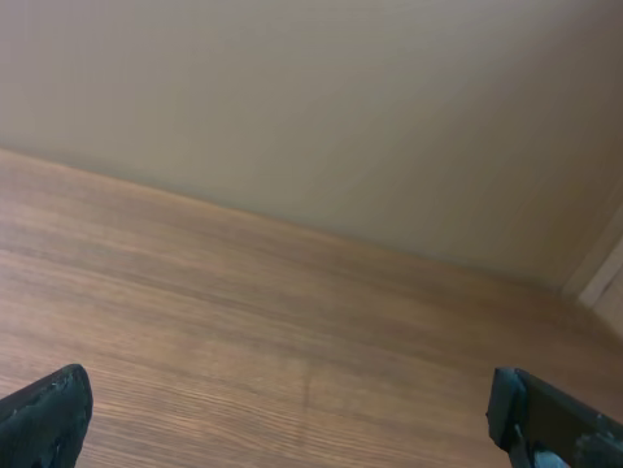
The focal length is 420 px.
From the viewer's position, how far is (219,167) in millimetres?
612

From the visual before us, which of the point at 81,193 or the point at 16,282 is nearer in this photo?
the point at 16,282

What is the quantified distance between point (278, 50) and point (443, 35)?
21.2 centimetres

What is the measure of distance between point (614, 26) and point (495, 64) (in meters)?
0.150

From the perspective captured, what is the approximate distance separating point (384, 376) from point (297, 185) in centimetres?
32.4

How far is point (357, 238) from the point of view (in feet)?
2.165

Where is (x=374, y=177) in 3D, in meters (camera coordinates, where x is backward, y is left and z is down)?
(-0.626, -0.092, -0.083)

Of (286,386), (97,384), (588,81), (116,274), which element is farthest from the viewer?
(588,81)

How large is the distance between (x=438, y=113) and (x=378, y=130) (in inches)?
3.31

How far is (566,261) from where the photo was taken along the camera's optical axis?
696mm

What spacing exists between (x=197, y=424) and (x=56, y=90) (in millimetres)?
501

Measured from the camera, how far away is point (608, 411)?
1.463ft

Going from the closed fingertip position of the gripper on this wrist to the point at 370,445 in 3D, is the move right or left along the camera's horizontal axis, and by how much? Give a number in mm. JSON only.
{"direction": "right", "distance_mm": 48}

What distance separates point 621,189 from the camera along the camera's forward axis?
0.642 meters

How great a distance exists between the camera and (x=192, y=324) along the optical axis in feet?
1.240

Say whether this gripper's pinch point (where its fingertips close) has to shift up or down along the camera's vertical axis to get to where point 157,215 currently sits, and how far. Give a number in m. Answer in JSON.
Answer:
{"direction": "up", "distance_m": 0.059}

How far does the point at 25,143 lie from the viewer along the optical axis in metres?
0.589

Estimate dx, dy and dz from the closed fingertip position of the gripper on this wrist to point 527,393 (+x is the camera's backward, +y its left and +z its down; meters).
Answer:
(0.010, -0.047, -0.003)

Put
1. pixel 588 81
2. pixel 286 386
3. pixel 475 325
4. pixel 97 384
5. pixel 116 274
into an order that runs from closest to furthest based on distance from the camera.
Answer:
1. pixel 97 384
2. pixel 286 386
3. pixel 116 274
4. pixel 475 325
5. pixel 588 81

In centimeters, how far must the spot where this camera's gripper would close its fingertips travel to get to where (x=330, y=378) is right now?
28.9

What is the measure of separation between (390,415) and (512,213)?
1.413 ft

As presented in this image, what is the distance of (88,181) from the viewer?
1.863 ft

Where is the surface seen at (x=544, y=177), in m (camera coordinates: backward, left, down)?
(-0.632, -0.345, -0.084)

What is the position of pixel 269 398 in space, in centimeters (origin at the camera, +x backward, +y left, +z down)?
(-32.9, 3.3, 12.9)

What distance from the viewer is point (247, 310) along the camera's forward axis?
41.9 centimetres

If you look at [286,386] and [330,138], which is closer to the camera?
[286,386]
